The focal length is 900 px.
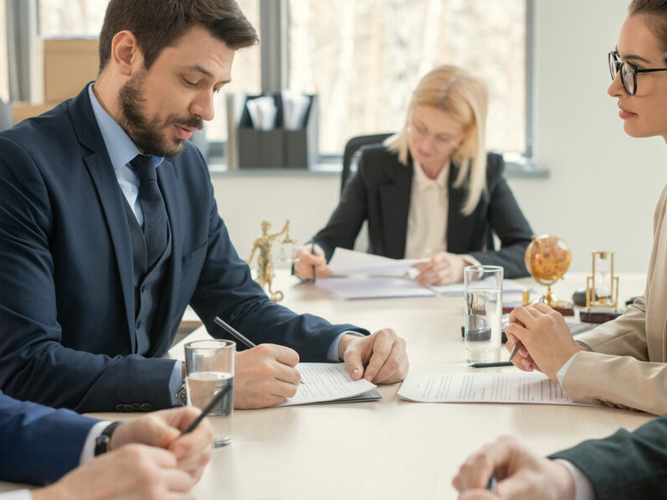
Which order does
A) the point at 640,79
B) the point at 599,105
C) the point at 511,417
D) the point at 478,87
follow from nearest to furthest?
the point at 511,417 → the point at 640,79 → the point at 478,87 → the point at 599,105

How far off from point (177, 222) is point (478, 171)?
1930mm

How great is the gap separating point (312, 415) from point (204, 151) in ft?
13.5

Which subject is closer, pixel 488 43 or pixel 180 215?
pixel 180 215

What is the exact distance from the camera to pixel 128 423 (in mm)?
1226

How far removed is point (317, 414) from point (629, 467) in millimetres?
537

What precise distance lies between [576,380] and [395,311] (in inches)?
38.1

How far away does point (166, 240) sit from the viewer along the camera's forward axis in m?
2.03

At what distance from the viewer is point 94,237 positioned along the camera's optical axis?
1829 mm

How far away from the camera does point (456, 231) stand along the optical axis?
375 cm

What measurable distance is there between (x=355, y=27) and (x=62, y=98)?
5.75 feet

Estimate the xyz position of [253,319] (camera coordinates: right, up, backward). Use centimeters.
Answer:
(-19, -17, -215)

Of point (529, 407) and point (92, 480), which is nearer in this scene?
point (92, 480)

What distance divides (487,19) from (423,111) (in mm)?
1801

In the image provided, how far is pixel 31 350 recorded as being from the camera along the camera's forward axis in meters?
1.62

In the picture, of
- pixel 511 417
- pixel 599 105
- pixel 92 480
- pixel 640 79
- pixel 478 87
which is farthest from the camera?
pixel 599 105

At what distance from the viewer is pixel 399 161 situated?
153 inches

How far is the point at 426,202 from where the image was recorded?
392cm

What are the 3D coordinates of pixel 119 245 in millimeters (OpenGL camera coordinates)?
(-444, 10, -1854)

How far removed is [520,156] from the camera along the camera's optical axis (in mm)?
5250

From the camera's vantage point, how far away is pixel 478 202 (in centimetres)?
373

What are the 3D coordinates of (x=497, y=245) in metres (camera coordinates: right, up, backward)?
(0.99, 0.03, -5.44)

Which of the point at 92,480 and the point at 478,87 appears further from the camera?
the point at 478,87
